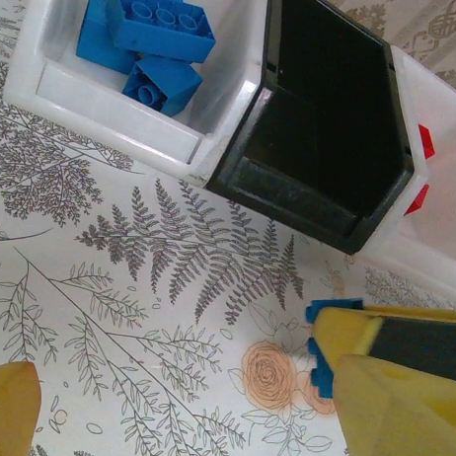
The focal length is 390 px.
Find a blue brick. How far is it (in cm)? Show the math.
Location: (168, 29)
Edge pixels: (106, 16), (213, 36)
Span in pixels = √((213 - 106)² + (36 - 16)²) = 109 px
Real span ≈ 6.7 cm
Distance = focal length · real span / span in pixels = 390 · 6.7 / 109 = 24.0 cm
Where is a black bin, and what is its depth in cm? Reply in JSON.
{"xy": [317, 158], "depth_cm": 33.1}
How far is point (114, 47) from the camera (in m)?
0.256
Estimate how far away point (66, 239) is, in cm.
20.9
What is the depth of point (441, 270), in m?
0.285
